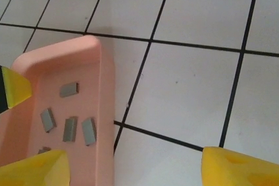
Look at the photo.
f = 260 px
The gripper's remaining advance to be level with the tray at (102,103) is 5.8 inches.
The left/right gap between the gripper fingers and the tray at (102,103) measures 1.1 inches left.
